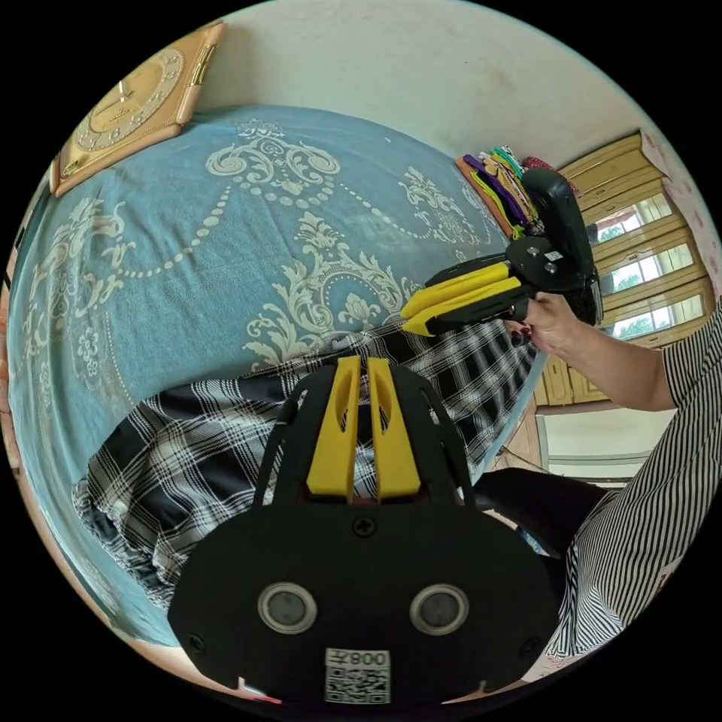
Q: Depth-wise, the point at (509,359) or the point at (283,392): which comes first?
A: the point at (283,392)
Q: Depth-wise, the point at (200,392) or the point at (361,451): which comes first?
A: the point at (200,392)
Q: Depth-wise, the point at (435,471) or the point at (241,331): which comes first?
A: the point at (435,471)
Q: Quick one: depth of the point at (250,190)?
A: 0.221 m
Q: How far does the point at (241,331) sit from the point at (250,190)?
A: 0.228 m
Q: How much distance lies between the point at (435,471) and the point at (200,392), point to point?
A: 0.203 m
